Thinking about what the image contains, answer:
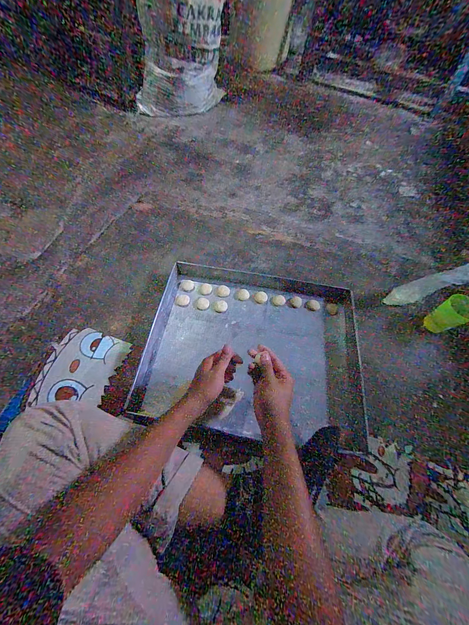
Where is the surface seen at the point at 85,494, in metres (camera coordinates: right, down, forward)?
(-0.218, 0.267, 0.362)

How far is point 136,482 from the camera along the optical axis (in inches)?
15.74

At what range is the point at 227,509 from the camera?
0.41m

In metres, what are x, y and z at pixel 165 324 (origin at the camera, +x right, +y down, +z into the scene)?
(-0.182, 0.033, 0.653)

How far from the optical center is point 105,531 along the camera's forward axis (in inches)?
13.77

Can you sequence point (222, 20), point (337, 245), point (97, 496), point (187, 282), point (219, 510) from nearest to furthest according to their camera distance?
1. point (97, 496)
2. point (219, 510)
3. point (187, 282)
4. point (337, 245)
5. point (222, 20)

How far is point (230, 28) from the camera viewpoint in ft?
3.24

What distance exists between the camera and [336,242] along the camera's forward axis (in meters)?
0.84

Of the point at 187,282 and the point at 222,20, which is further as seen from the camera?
the point at 222,20

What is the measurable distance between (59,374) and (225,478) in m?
0.45

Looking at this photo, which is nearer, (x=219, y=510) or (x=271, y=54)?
(x=219, y=510)

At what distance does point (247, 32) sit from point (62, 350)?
1.38m

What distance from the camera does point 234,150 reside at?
1075mm

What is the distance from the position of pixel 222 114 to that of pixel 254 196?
0.50m

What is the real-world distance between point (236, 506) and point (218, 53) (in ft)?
5.00

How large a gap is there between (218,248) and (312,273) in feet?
1.02

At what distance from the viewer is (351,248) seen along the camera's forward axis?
2.649 feet

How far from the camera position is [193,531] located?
15.19 inches

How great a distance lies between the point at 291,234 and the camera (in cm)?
86.4

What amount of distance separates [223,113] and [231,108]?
0.143 feet

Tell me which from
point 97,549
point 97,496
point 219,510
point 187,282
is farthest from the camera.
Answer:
point 187,282

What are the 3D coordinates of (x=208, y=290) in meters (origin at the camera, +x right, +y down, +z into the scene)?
(-0.078, -0.066, 0.724)
